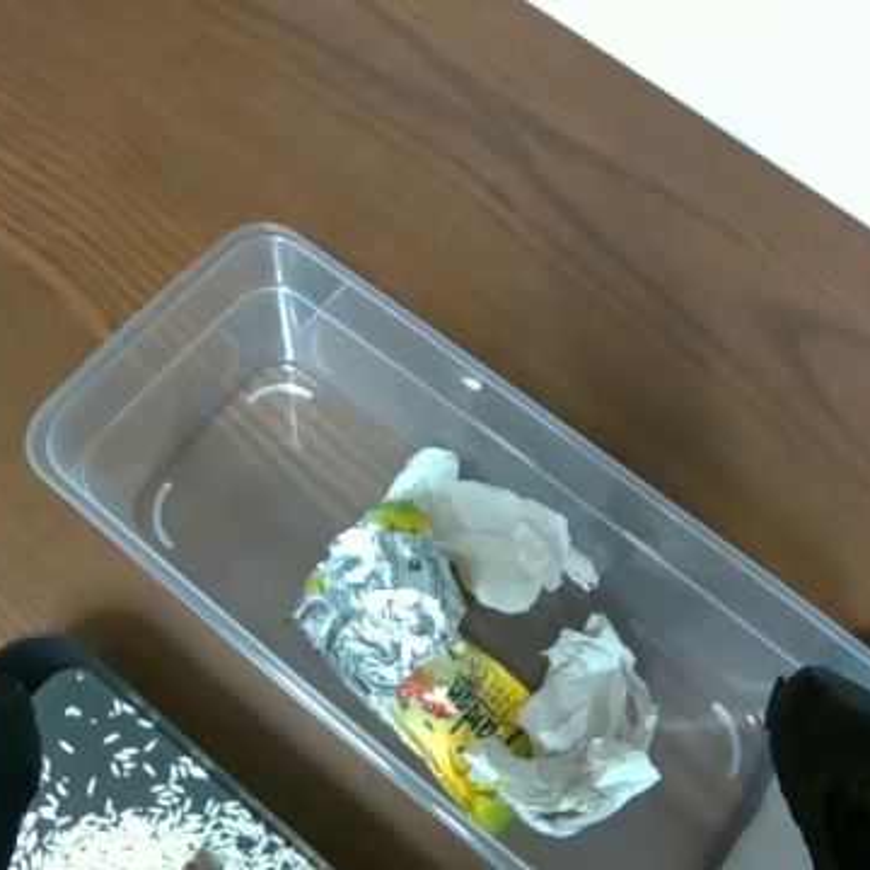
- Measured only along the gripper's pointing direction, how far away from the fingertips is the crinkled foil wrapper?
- 7.1 inches.
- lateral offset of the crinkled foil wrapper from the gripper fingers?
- Left by 0.3 inches.
